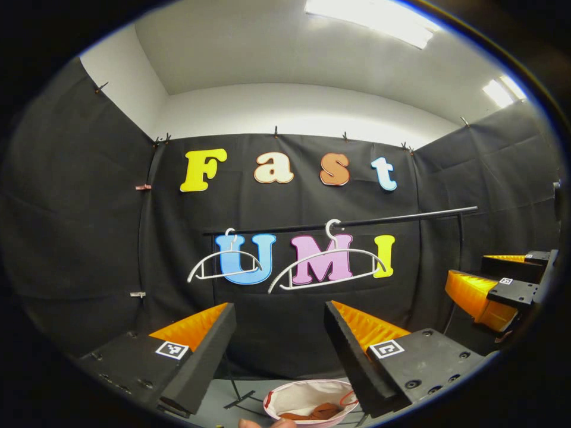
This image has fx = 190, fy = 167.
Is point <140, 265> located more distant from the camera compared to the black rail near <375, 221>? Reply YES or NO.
YES
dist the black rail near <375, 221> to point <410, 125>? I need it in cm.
207 centimetres
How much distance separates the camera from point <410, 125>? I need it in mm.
1631 millimetres
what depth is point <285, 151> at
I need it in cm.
118 centimetres
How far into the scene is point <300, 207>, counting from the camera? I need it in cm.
110 centimetres
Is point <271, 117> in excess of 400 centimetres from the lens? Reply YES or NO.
NO
